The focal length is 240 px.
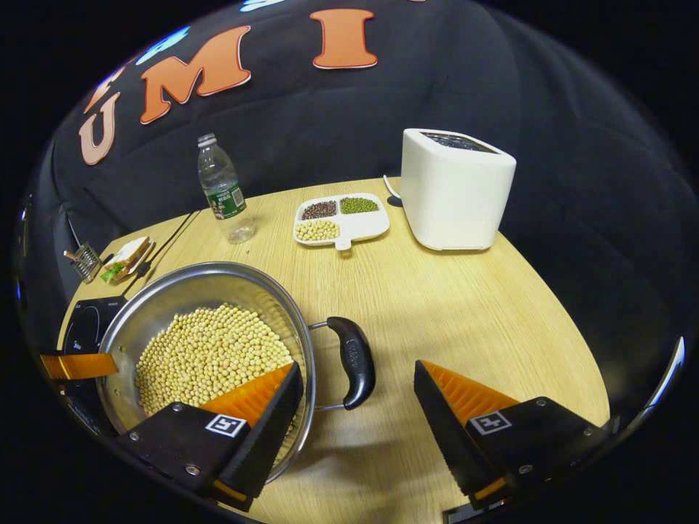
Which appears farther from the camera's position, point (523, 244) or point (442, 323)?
point (523, 244)

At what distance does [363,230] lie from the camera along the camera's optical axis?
0.333 meters

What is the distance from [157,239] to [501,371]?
0.699 meters

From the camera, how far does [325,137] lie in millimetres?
483

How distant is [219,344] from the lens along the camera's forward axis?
0.668ft

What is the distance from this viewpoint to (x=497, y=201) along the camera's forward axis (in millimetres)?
224

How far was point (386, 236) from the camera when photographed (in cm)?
34.0

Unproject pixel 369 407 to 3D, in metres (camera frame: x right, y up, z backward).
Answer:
(0.016, -0.136, -0.158)

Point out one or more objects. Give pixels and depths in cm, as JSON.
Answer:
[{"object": "pot", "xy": [202, 287], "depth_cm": 22.3}, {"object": "white toaster", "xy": [457, 189], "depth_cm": 22.4}]

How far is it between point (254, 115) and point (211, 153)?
0.849 ft

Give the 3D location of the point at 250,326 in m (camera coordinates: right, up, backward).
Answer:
(-0.103, -0.075, -0.220)

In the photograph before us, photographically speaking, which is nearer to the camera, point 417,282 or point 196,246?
point 417,282

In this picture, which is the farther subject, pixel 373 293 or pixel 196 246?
pixel 196 246

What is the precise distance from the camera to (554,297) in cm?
21.1

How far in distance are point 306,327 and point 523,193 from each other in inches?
27.74

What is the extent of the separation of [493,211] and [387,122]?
397 mm

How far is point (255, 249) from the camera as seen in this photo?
354mm

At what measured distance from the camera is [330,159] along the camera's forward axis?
20.73 inches
